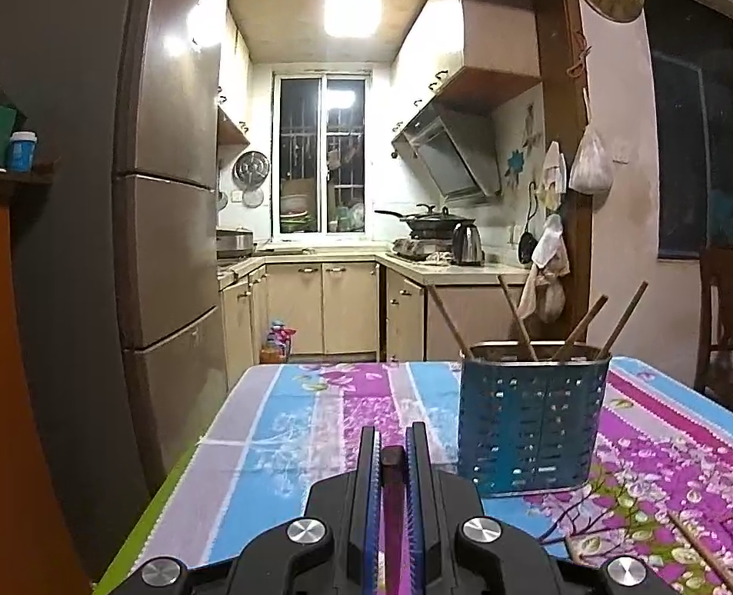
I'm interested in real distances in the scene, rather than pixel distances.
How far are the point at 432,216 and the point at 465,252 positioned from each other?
394mm

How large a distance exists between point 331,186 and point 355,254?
0.812m

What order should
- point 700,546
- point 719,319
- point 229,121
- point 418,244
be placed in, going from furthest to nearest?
point 229,121 → point 418,244 → point 719,319 → point 700,546

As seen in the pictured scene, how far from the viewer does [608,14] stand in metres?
1.522

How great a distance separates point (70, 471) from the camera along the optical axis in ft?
2.960

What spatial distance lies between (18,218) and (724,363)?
2.627 metres

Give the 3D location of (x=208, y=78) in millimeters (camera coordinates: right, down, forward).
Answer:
(-458, -630, 1209)

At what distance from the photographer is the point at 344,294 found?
3.317 meters

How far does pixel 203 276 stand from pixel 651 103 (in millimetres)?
1828

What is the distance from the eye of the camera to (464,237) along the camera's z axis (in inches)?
89.99

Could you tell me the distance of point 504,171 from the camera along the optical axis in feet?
7.829

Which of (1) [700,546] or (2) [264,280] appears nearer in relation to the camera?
(1) [700,546]

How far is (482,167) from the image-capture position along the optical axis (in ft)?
8.185

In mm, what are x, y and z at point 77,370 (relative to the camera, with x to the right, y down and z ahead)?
(-624, 151, 875)

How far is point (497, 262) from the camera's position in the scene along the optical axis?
251.6cm

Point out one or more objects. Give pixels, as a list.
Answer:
- chopstick [392,548]

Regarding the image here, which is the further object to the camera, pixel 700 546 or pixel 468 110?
pixel 468 110

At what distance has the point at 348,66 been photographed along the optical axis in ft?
11.642
